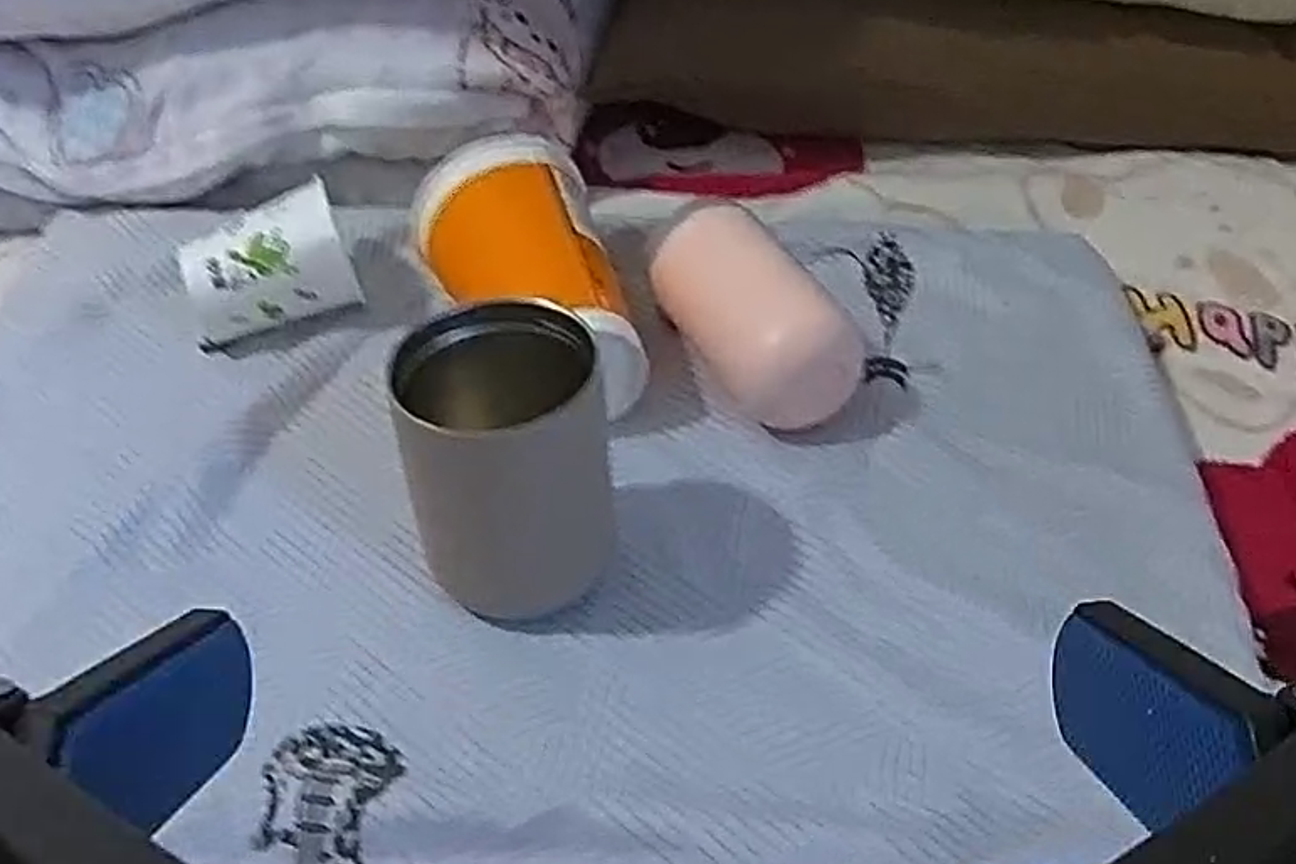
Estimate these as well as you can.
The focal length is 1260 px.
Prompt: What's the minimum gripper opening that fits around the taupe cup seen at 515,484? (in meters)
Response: Somewhere near 0.070 m.

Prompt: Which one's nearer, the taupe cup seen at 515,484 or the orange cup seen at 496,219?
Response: The taupe cup is nearer.

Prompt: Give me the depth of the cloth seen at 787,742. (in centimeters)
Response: 41.8 cm or so.

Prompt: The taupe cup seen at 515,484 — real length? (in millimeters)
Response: I'd say 116 mm.

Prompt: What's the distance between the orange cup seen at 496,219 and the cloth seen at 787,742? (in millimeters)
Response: Roughly 269 mm in a straight line.

